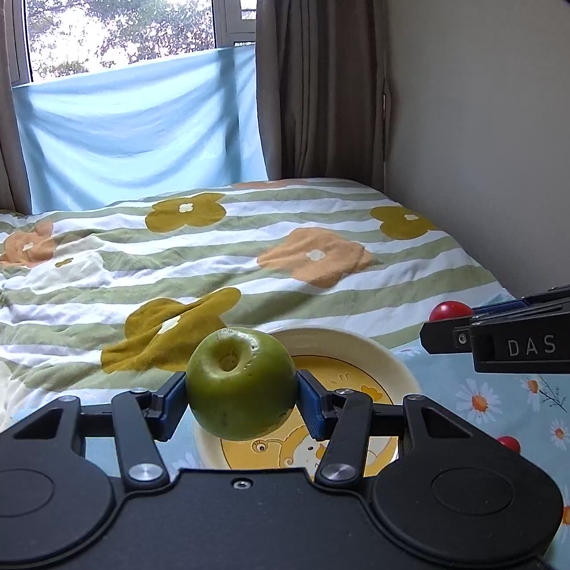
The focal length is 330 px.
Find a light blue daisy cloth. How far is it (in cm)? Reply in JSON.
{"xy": [511, 404], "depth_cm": 25.7}
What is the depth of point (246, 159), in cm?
144.5
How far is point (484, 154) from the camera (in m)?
0.73
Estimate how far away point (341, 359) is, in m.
0.32
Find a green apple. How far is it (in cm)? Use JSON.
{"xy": [241, 384], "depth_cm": 12.1}
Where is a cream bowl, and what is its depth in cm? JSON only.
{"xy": [401, 373], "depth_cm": 27.4}
